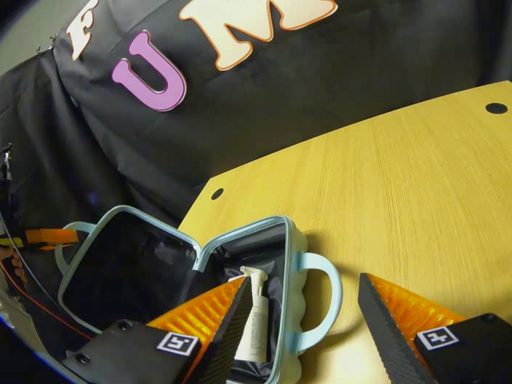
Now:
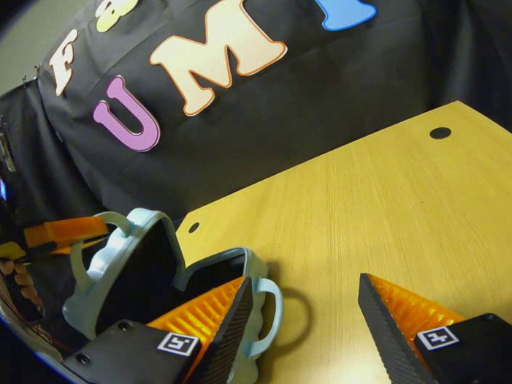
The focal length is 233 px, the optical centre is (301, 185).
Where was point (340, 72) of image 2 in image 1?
[394, 34]
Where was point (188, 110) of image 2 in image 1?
[221, 64]
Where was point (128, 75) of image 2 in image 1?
[154, 31]
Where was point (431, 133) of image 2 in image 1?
[487, 107]
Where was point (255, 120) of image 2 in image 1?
[297, 77]
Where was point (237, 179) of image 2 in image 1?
[270, 143]
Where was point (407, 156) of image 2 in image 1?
[464, 126]
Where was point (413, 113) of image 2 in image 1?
[465, 86]
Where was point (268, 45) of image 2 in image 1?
[316, 2]
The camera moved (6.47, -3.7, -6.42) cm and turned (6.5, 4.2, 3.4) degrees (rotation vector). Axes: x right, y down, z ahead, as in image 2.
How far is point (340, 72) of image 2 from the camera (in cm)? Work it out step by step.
Match in image 1: (394, 34)
Lens distortion: too large to triangulate
Estimated depth ≈ 53.9 cm
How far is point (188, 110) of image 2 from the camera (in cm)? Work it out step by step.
Match in image 1: (221, 64)
Lens distortion: too large to triangulate
Estimated depth ≈ 61.3 cm
